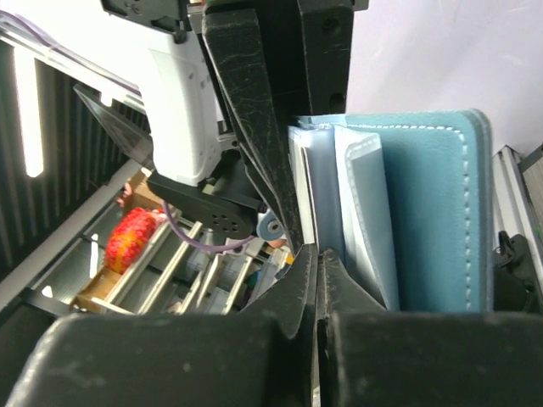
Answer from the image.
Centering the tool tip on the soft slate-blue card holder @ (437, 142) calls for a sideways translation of 32 millimetres to the right.
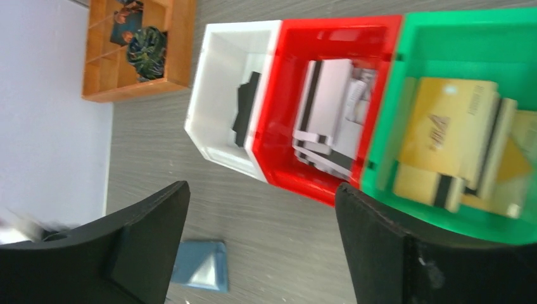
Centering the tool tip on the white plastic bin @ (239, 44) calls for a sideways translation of 30 millimetres to the left.
